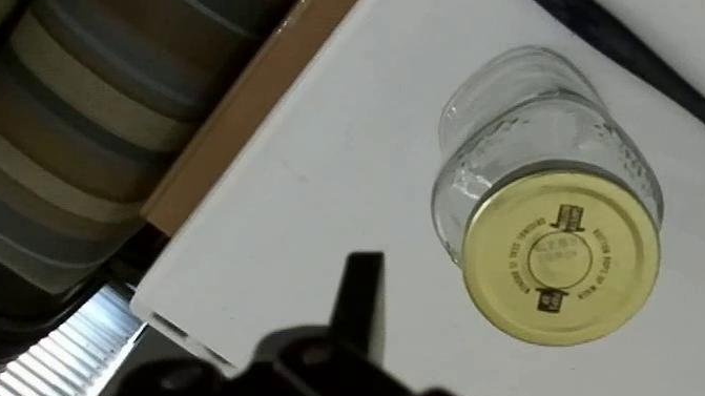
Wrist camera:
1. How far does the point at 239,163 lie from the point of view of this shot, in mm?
449 millimeters
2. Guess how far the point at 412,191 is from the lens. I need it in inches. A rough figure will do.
17 inches
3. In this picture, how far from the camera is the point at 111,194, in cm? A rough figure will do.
53 centimeters
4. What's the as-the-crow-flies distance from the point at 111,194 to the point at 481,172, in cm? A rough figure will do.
32 centimeters
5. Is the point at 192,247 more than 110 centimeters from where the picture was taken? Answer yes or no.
no
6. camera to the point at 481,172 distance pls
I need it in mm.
272 millimeters
